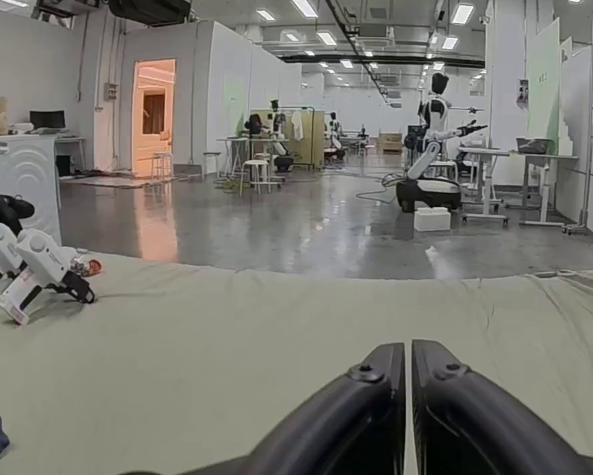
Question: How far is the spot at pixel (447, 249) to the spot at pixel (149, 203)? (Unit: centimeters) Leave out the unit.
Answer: 378

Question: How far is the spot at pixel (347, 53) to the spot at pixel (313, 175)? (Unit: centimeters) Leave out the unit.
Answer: 261

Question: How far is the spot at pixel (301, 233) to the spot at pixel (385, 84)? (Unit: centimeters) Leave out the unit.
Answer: 461

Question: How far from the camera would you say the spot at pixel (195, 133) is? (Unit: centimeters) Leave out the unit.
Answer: 685

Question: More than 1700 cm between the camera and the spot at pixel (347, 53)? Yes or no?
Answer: no

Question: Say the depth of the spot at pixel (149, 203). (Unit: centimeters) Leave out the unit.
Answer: 488

